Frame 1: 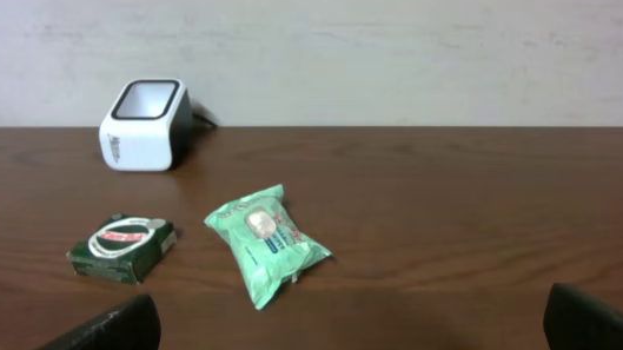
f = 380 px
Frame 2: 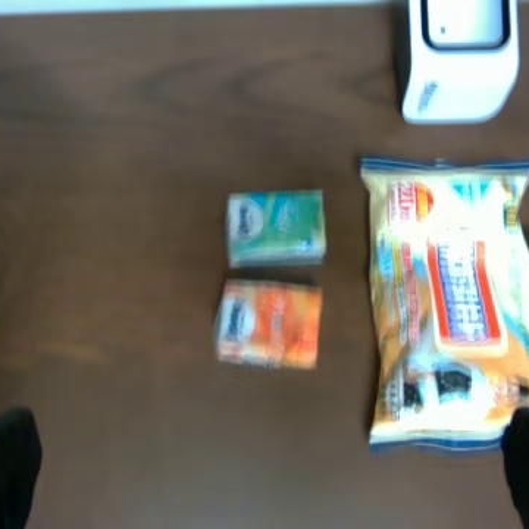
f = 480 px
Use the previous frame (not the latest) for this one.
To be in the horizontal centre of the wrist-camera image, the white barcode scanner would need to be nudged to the right.
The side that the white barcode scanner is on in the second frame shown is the right.
